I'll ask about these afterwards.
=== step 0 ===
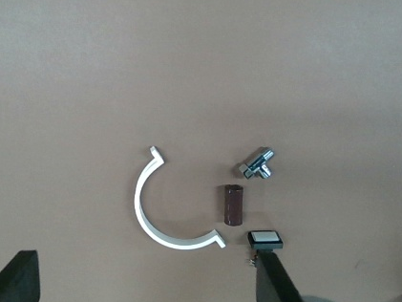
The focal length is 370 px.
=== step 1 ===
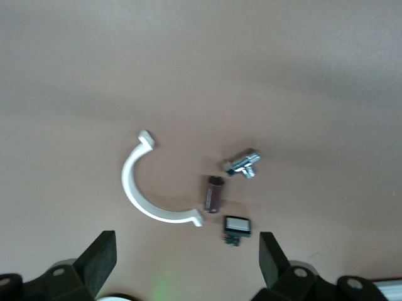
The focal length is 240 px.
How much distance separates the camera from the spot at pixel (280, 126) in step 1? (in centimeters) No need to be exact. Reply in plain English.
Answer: The spot at pixel (280, 126) in step 1 sits about 38 centimeters away.
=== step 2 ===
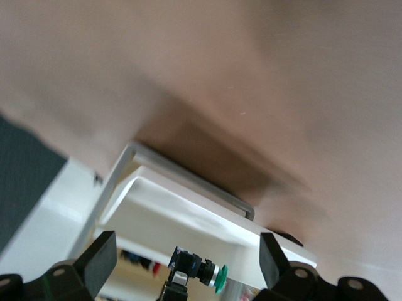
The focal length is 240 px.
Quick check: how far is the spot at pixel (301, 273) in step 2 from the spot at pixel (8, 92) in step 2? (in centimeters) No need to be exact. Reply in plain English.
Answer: roughly 57 centimeters
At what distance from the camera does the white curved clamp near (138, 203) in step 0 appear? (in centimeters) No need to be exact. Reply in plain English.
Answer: Depth: 58 centimeters.
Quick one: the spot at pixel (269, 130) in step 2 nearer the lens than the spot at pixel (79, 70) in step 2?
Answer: Yes.
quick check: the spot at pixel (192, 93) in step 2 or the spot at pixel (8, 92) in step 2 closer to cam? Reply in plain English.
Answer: The nearer one is the spot at pixel (192, 93) in step 2.
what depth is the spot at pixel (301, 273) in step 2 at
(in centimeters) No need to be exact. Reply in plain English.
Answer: 10 centimeters from the camera.
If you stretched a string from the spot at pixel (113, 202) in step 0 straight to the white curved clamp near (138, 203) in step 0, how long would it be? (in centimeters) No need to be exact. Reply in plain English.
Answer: About 5 centimeters apart.
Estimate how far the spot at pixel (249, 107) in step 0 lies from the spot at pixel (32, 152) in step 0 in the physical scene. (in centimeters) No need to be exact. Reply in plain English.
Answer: About 35 centimeters apart.
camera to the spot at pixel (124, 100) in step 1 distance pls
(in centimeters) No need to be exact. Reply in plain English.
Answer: Roughly 38 centimeters from the viewpoint.
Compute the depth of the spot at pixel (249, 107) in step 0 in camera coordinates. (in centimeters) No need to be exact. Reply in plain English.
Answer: Close to 59 centimeters.
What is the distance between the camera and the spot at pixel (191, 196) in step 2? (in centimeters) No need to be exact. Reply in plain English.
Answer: I'd say 28 centimeters.
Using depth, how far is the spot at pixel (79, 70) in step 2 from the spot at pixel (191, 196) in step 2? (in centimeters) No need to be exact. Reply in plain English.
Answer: Roughly 21 centimeters in a straight line.
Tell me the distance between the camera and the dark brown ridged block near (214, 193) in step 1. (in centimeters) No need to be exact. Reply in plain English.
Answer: I'd say 41 centimeters.
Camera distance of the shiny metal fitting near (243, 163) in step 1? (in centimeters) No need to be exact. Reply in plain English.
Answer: Roughly 39 centimeters.
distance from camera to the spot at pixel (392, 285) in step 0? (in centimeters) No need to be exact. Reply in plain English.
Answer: The camera is 70 centimeters from the spot at pixel (392, 285) in step 0.
